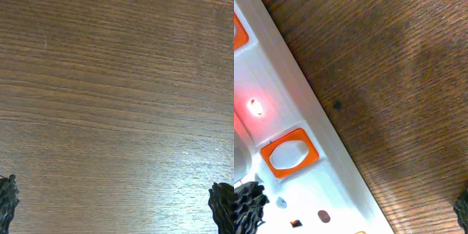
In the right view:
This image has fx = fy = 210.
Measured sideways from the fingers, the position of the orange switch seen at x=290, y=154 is 2.9 centimeters left.
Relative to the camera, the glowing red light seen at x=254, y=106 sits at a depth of 8.2 centimeters.
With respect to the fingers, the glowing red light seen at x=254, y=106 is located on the left.
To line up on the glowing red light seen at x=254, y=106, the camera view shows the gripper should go up.
